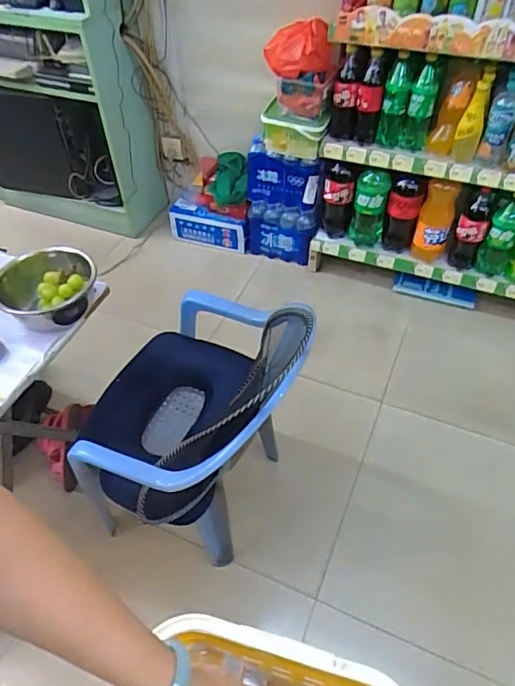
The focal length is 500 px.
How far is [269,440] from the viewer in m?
1.41

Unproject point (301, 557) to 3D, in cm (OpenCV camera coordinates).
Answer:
(11.0, 52.9, 124.0)

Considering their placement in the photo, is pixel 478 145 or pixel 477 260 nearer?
pixel 478 145

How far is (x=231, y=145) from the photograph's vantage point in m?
1.84

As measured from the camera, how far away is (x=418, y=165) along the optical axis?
4.761 feet

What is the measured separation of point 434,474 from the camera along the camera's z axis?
1384 mm

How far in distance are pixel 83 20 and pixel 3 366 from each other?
3.471 feet

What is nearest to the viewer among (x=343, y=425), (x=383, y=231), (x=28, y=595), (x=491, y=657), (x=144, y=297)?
(x=28, y=595)

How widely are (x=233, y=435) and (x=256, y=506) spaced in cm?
62.8

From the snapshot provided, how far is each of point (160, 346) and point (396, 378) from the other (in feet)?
2.80

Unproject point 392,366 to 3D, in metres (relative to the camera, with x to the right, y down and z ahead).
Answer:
(0.465, 0.081, 1.741)

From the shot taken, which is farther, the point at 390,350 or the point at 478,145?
the point at 390,350

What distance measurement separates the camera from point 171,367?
4.101 ft

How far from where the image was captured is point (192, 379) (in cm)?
121.6

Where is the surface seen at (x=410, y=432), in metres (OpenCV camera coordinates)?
(0.443, 0.259, 1.462)

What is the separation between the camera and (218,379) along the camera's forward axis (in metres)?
1.19

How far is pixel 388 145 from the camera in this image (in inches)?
58.93

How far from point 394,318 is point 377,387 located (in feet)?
0.92

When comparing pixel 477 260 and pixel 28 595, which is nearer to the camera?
pixel 28 595

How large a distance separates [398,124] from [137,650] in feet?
4.72

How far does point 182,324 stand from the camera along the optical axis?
1.21 m

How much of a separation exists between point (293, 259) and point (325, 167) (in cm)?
42.8

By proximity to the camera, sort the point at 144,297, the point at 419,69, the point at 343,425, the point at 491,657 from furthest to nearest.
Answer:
the point at 144,297 → the point at 343,425 → the point at 419,69 → the point at 491,657
